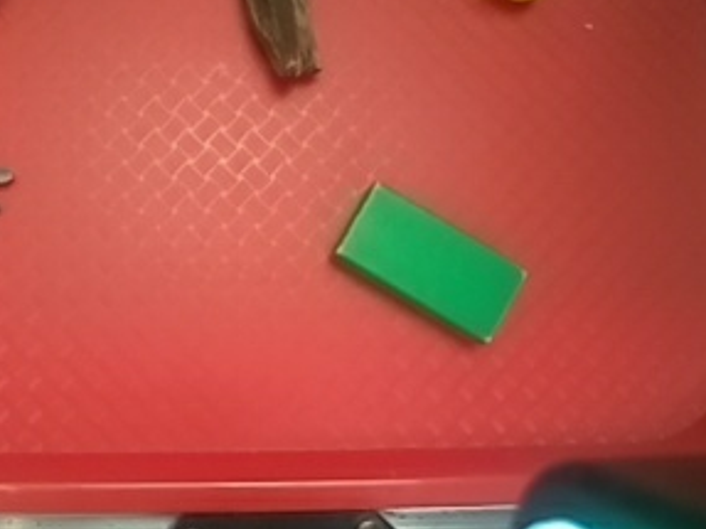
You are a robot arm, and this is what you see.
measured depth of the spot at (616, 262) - 30.9 cm
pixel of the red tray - (212, 436)
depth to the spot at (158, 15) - 28.9 cm
